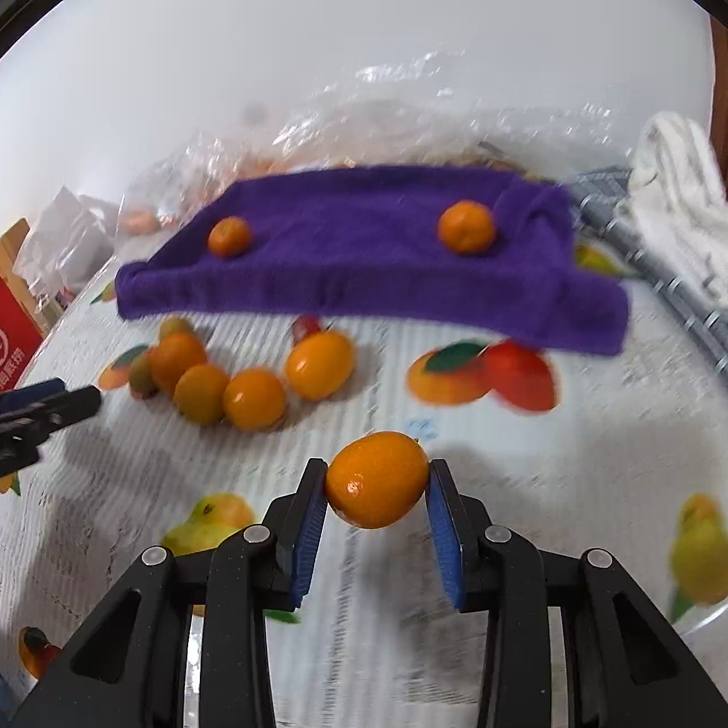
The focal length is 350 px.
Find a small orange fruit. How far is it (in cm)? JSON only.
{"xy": [377, 476], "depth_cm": 10.2}
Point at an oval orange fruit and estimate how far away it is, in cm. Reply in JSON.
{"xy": [468, 231], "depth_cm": 22.6}
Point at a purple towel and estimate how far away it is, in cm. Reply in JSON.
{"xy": [343, 241], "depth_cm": 27.8}
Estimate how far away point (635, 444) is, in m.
0.14
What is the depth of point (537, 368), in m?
0.18
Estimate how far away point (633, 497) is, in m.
0.13
